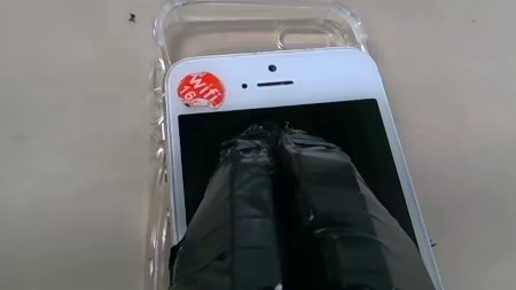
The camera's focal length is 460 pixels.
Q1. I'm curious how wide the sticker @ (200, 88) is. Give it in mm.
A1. 12 millimeters.

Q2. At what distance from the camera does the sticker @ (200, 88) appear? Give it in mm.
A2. 114 millimeters.

